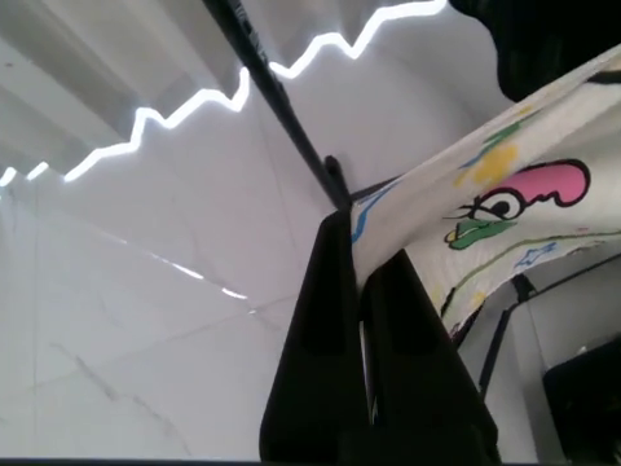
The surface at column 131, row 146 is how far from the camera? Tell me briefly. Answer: Depth: 128.8 centimeters.
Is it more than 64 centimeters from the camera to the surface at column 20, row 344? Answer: yes
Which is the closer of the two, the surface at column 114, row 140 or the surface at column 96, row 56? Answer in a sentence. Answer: It's the surface at column 96, row 56.
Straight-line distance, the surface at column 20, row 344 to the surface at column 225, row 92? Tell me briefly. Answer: Around 92.8 centimeters.
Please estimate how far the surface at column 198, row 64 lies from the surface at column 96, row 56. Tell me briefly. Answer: ~26.1 centimeters
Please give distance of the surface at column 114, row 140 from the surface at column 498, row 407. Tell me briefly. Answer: Just about 125.9 centimeters.
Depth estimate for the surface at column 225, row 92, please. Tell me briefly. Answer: Estimated at 124.2 centimeters.
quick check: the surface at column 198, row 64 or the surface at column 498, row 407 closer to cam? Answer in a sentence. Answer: The nearer one is the surface at column 498, row 407.
